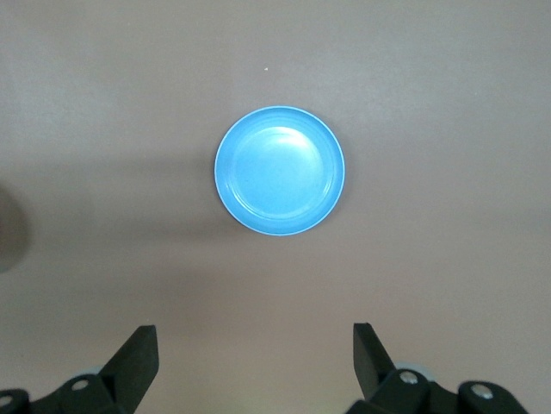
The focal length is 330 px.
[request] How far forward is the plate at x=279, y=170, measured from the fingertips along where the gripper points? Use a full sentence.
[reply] The remaining forward travel before the fingers are even with the plate is 14.4 inches.
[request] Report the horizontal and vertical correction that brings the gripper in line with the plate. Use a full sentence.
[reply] The alignment correction needed for the plate in the gripper's own frame is 0.7 inches to the right and 3.0 inches up.
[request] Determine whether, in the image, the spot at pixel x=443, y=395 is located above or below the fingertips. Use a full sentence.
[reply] The spot at pixel x=443, y=395 appears below the fingertips in the image.
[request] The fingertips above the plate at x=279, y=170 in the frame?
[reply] No.
